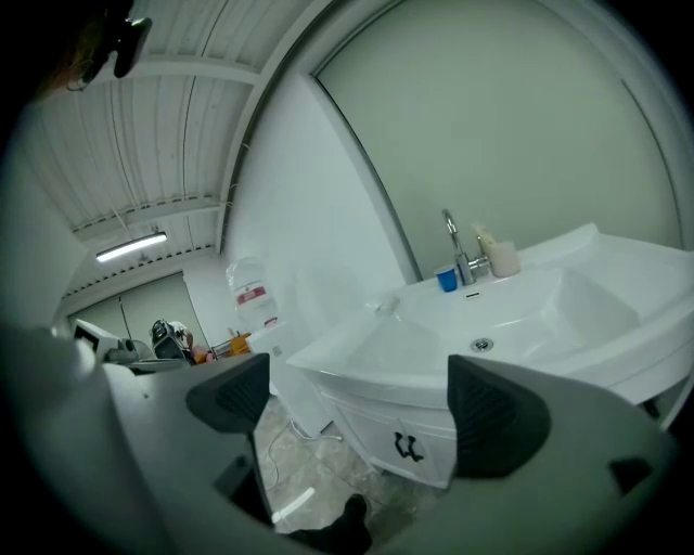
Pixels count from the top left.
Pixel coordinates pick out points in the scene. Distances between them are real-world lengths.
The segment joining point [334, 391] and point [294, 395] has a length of 762 millimeters.
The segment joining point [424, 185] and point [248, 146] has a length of 1988 millimeters.
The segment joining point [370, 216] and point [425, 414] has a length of 725 millimeters.
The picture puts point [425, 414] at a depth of 224 millimeters.
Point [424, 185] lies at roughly 665 millimeters from the camera.
